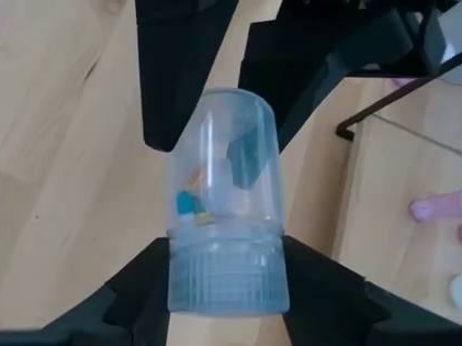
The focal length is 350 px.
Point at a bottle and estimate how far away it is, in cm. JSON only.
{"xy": [226, 191], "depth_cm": 9.0}
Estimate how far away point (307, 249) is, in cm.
9.5
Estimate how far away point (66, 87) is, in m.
0.34
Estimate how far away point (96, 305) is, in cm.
6.5
